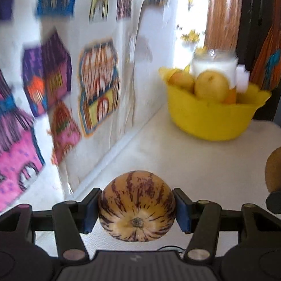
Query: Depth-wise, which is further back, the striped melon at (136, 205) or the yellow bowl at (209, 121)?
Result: The yellow bowl
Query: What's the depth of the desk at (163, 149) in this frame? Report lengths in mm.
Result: 359 mm
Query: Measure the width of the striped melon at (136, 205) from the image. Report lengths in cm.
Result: 4.8 cm
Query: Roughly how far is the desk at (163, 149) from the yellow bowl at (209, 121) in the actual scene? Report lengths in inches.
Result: 3.6 in
